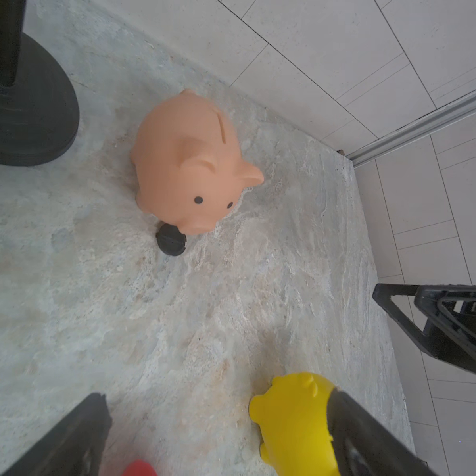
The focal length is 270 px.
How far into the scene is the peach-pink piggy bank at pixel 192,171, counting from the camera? The peach-pink piggy bank at pixel 192,171 sits about 21 cm away.
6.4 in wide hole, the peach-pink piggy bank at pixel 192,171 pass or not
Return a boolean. True
